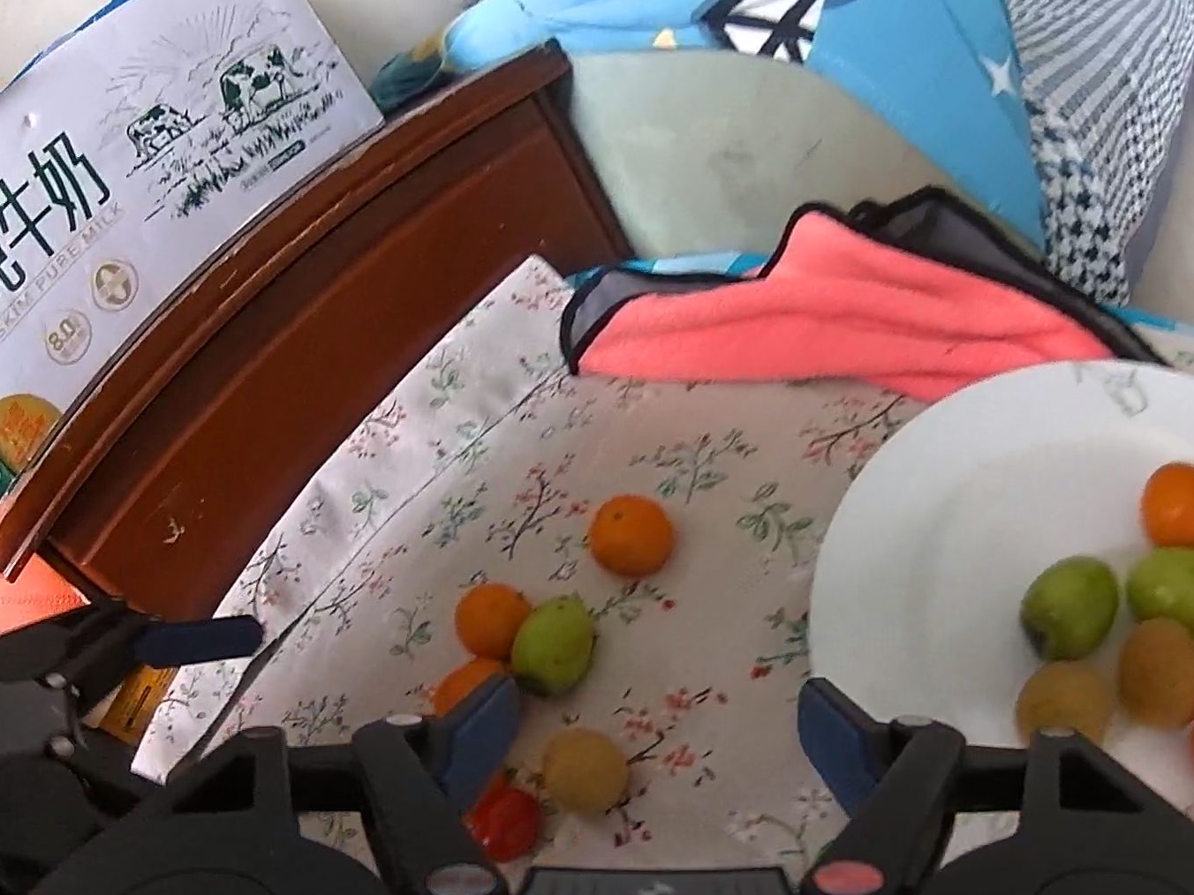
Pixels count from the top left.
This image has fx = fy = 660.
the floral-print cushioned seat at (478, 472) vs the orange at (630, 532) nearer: the orange
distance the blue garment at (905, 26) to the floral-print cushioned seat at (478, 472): 32.5cm
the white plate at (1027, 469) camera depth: 20.7cm
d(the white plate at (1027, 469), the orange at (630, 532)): 15.0cm
